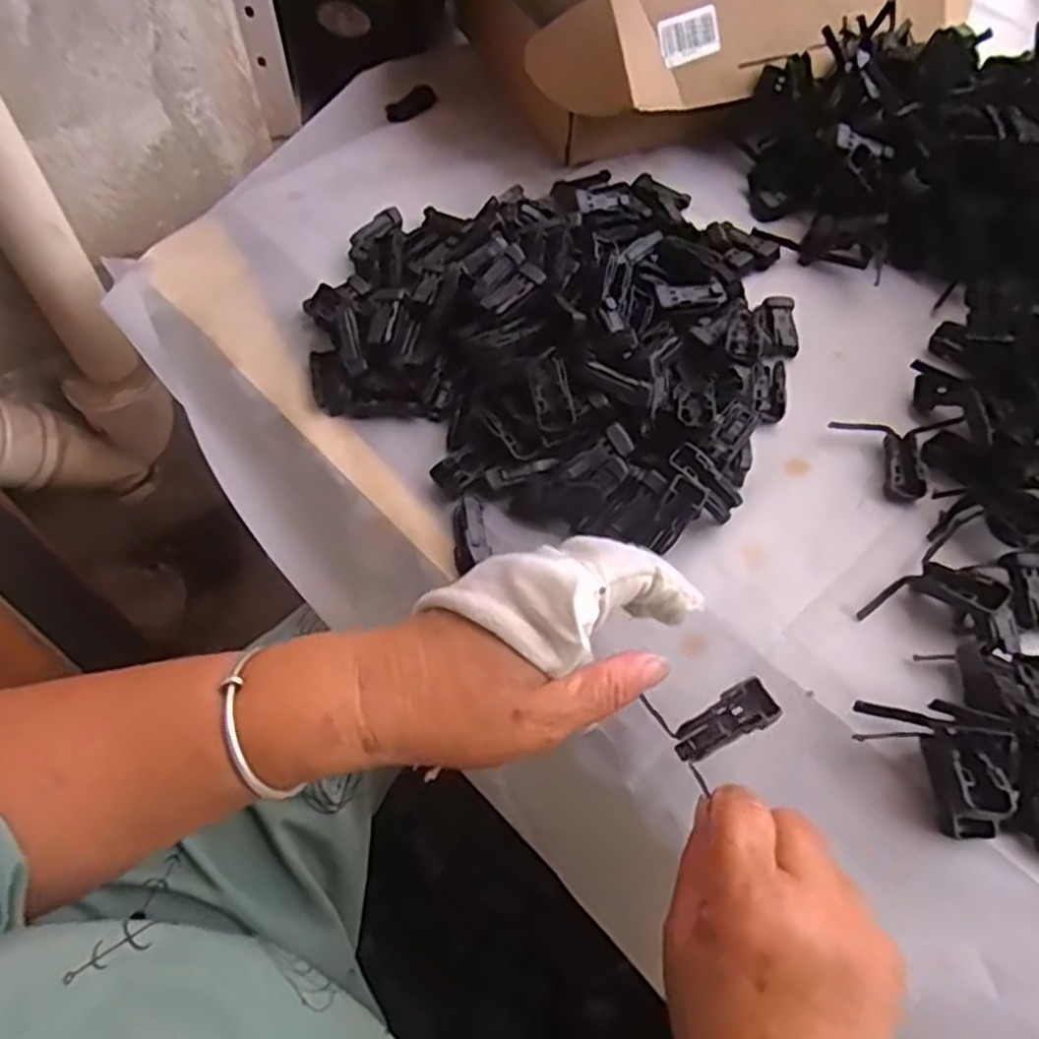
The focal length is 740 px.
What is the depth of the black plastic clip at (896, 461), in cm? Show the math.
Endpoints: (827, 425), (957, 423)
Real size ≈ 7.8 cm
Size in pixels = √((957 − 827)² + (425 − 423)²) = 130 px
Depth = focal length × real size / size in pixels = 740 × 7.8 / 130 = 44.4 cm
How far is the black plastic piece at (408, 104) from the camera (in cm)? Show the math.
Endpoints: (387, 120), (434, 90)
Real size ≈ 4.9 cm
Size in pixels = √((434 − 387)² + (120 − 90)²) = 56 px
Depth = focal length × real size / size in pixels = 740 × 4.9 / 56 = 64.8 cm
